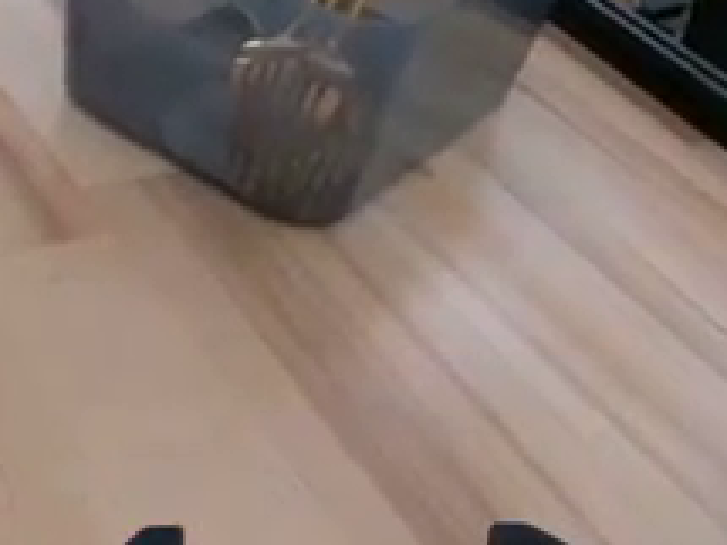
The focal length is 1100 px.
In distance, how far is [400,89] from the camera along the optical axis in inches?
14.32

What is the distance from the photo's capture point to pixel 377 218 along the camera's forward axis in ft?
1.311

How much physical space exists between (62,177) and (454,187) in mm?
150

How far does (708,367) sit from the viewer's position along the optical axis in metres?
0.382

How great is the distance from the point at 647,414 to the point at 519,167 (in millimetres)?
137

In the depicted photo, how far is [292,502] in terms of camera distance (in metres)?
0.284

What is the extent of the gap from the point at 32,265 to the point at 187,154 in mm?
78

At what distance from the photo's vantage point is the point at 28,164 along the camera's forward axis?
37.0 centimetres

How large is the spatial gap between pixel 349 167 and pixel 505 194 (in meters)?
0.086

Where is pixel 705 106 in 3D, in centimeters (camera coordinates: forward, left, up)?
(52.2, -15.2, 7.3)

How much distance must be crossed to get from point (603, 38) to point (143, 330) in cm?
32.4

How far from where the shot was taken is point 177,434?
0.291 metres

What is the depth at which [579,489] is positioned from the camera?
0.317 metres

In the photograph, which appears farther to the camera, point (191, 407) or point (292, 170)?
point (292, 170)

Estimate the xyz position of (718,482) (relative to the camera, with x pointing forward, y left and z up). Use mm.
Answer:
(336, -105, -63)

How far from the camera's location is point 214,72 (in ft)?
1.190

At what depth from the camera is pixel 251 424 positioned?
302mm

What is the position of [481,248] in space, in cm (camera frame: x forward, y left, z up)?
(40.1, -4.1, 0.8)

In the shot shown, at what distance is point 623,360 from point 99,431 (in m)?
0.178
